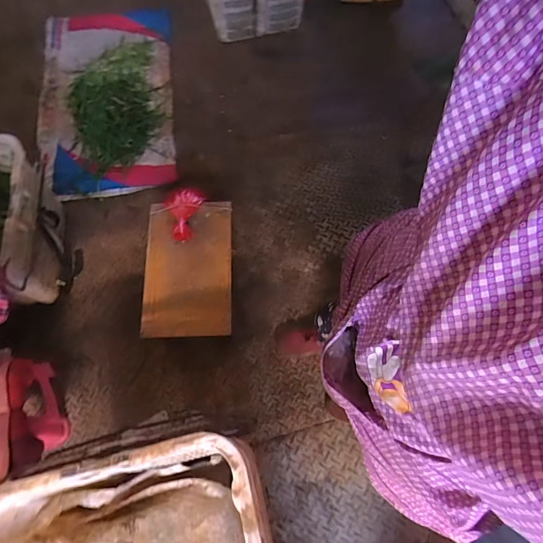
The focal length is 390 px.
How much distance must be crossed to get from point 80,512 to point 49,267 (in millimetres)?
857

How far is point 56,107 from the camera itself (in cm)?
188.3

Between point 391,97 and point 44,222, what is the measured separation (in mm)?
1517

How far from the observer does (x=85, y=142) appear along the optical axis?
1667mm

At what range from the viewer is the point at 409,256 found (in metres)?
0.420

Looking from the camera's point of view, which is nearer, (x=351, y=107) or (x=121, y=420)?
(x=121, y=420)

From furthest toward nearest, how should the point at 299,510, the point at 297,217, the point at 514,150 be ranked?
the point at 297,217
the point at 299,510
the point at 514,150

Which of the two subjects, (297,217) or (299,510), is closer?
(299,510)

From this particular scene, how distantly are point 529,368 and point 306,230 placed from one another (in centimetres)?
138.2

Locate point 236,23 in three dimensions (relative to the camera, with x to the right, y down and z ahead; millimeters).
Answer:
(-182, -1300, 2024)

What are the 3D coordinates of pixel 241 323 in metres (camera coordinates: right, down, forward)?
(-0.108, 0.189, 1.409)

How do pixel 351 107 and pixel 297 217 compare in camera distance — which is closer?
pixel 297 217

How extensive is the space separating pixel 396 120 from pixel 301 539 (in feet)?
5.405

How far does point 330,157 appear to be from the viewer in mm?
1686

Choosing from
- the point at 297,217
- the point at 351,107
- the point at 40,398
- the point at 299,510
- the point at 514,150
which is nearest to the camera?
the point at 514,150

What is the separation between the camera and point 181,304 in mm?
1184

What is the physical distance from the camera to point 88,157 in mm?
1659

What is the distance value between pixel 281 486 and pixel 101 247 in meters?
1.105

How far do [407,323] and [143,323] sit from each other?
39.52 inches

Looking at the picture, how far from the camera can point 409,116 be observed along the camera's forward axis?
171.3cm

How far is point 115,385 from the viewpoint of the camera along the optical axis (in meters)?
1.333

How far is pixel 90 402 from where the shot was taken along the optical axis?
1.293 meters

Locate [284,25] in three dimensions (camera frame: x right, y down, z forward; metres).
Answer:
(0.071, -1.368, 2.152)
